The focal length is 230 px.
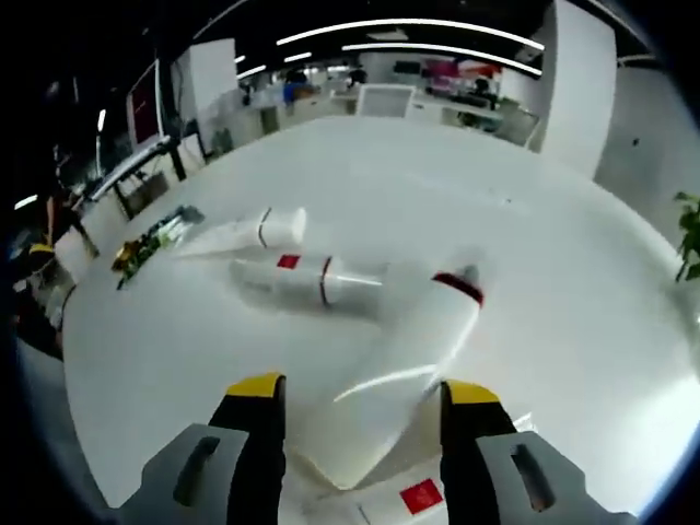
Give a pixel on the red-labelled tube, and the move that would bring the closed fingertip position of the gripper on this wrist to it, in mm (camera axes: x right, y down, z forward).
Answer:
(311,280), offset (-47, -51, 27)

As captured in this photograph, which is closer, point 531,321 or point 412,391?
point 412,391

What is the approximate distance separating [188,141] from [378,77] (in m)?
3.350

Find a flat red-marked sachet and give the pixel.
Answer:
(408, 500)

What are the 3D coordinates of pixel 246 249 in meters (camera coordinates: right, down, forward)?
(-0.120, -0.024, 0.215)

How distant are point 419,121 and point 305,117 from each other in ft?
6.847

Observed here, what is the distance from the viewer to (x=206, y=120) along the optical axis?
2488mm

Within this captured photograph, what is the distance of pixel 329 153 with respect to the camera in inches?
16.56

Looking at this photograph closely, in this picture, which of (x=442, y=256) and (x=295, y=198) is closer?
(x=442, y=256)

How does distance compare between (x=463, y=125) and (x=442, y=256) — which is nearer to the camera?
(x=442, y=256)

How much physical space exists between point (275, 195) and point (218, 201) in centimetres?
10.7

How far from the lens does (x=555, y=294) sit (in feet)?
0.555

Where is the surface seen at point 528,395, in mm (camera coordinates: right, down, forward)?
(112, 83, 112)

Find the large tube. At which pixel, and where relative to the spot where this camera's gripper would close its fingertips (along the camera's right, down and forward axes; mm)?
(405,372), offset (8, -9, -28)

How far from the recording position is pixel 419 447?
0.100 meters

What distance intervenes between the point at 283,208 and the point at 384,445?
10.58 inches

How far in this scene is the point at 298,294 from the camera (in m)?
0.166

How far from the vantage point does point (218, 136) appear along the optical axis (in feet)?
8.972

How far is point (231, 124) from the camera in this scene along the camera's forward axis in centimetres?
257.2

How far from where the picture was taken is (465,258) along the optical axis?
203 mm
